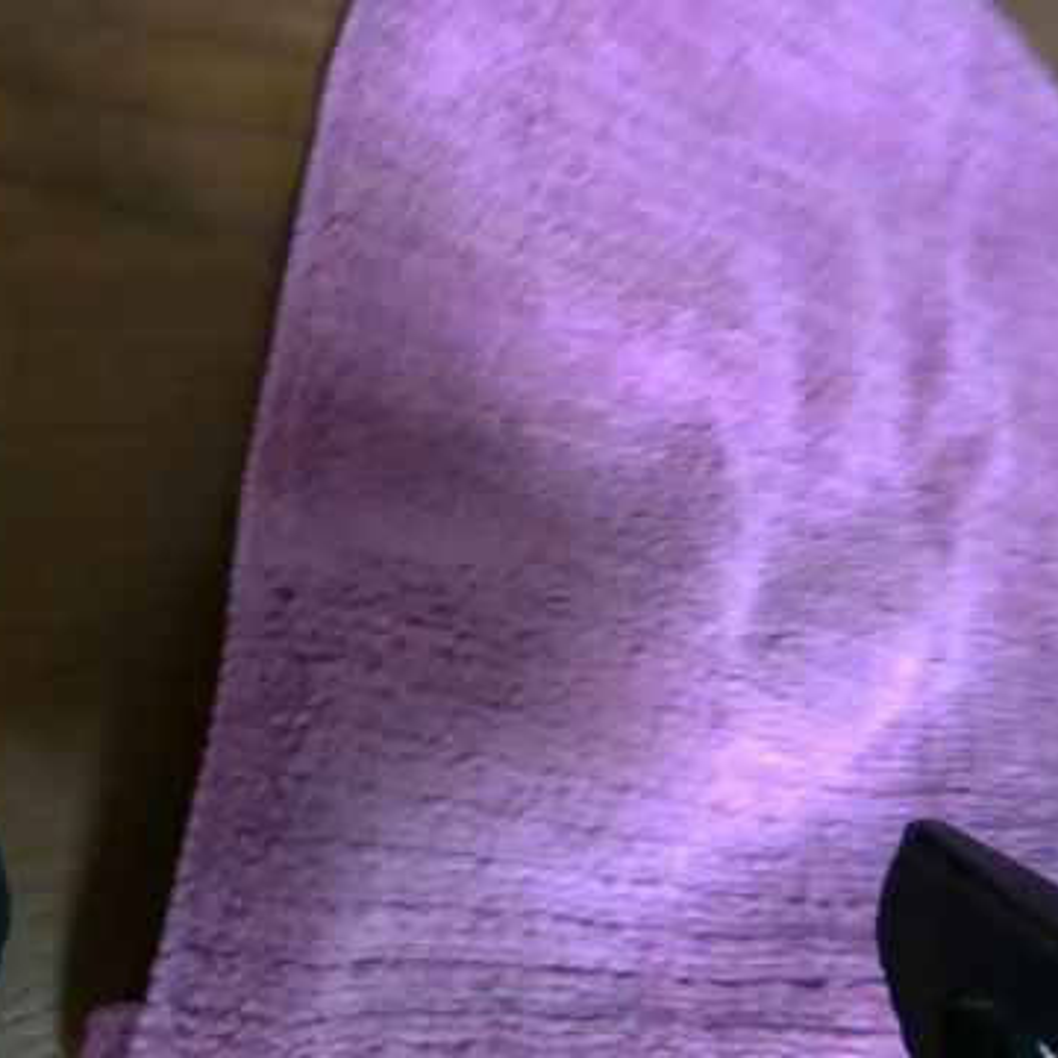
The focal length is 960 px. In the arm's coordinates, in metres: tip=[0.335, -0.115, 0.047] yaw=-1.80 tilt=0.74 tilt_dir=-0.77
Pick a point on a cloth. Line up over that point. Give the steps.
Cloth: at (797, 527)
Where the gripper would land: (269, 802)
Error right in the image ≈ 0.111 m
Error up in the image ≈ 0.052 m
Image right, in the arm's axes = (cos(yaw), sin(yaw)) = (cos(-1.80), sin(-1.80)) = (-0.227, -0.974)
Image up, in the arm's axes = (-sin(yaw), cos(yaw)) = (0.974, -0.227)
Move = error right * image right + error up * image up = 0.111 * (-0.227, -0.974) + 0.052 * (0.974, -0.227) = (0.025, -0.120) m
Target = tip + move = (0.335, -0.115) + (0.025, -0.120) = (0.360, -0.235) m
Length of the move = sqrt(0.025^2 + (-0.120)^2) = 0.123 m
Lined up before moving (within 0.02 m)? 0.123 >= 0.02, so no
